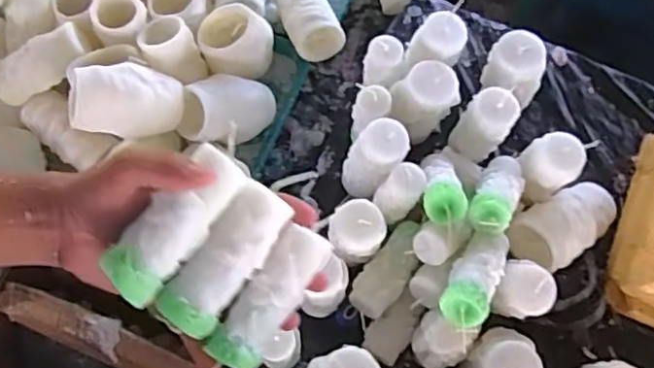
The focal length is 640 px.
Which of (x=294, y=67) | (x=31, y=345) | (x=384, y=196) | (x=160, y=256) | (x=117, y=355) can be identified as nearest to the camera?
(x=160, y=256)

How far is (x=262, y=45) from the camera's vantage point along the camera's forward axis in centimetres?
74.8

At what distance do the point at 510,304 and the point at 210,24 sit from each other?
43.3 cm

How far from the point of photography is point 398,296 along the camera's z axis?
638 mm

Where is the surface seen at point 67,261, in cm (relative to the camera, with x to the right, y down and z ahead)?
(-17.0, 5.1, 40.9)

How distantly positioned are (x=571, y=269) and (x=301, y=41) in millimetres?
397

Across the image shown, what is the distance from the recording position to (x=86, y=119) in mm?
663

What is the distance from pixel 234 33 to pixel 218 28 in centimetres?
2.0

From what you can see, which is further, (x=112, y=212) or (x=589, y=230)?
(x=589, y=230)

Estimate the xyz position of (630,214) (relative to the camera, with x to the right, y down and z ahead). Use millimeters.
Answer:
(324, 32, 697)

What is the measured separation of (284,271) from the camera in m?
0.417

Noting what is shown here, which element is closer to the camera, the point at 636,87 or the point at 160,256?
the point at 160,256

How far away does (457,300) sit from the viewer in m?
0.569

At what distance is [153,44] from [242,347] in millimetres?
413

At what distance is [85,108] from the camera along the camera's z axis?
65.3 centimetres

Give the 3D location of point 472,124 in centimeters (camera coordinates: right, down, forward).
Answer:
(15.0, -6.1, 66.3)

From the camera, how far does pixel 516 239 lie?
2.251 feet

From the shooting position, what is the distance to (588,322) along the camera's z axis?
2.104ft

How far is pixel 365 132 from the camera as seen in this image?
0.640m

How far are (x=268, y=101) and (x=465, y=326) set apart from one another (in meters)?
0.345

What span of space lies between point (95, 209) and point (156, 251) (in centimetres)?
5.1

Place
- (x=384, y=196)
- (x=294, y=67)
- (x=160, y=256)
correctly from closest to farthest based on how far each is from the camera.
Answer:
(x=160, y=256) → (x=384, y=196) → (x=294, y=67)

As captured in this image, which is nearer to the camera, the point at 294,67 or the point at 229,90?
the point at 229,90
